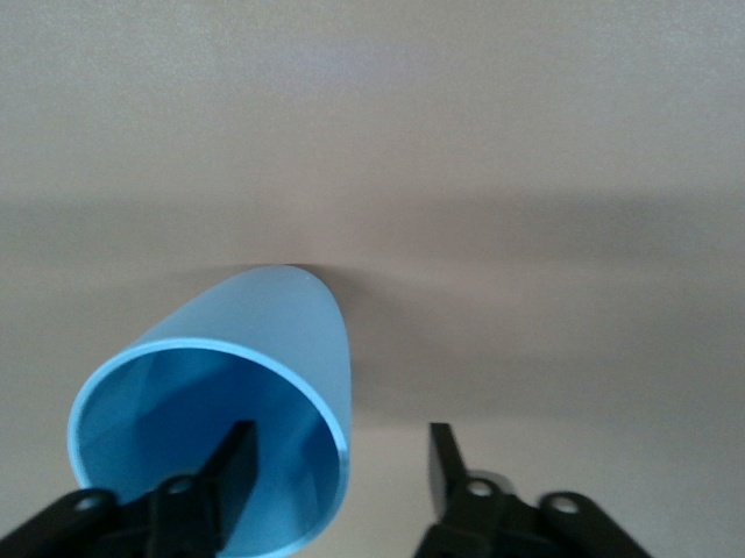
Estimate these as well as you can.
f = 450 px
(1) In which direction and by how much should the end effector translate sideways to align with the cup at 257,327?
Solution: left: 2.4 centimetres
(2) I'd like the distance from the camera to the cup at 257,327.
Solution: 13.2 centimetres
(3) how far up or down should you move the gripper, in its own frame, to line up on the cup at 257,327?
Solution: up: 4.9 centimetres
